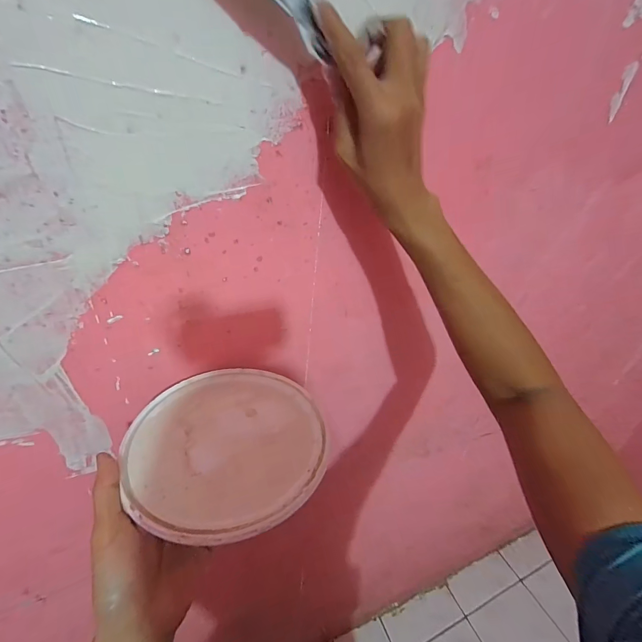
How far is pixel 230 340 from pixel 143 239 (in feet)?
0.459

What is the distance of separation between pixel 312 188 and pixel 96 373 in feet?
0.945

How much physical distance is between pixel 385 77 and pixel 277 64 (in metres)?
0.095

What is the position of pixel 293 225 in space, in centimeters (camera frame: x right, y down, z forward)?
(-2.9, -9.8, 34.6)

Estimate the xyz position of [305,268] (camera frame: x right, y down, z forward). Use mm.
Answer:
(-17, -59, 380)

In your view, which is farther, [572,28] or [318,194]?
[572,28]

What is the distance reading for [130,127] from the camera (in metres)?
0.256

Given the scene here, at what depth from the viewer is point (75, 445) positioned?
378 millimetres

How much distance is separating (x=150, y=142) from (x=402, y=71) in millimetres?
197

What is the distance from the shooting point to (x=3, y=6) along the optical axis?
0.666 feet

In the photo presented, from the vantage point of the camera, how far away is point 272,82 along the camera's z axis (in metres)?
0.277

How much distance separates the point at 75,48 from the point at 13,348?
0.245 m

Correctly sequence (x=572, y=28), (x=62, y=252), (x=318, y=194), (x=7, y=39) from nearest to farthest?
(x=7, y=39) < (x=62, y=252) < (x=318, y=194) < (x=572, y=28)

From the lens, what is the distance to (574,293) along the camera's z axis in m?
0.581

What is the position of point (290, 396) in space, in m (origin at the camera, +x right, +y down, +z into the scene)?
(-0.032, 0.079, 0.354)

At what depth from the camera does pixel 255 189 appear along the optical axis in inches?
12.39

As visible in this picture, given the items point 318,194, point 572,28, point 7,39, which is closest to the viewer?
point 7,39

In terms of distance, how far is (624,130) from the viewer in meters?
0.478

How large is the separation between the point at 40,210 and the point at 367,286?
325 mm

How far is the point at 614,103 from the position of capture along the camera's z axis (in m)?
0.445

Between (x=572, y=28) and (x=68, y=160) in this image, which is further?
(x=572, y=28)

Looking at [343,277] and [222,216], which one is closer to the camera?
[222,216]

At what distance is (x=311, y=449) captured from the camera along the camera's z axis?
0.305 metres
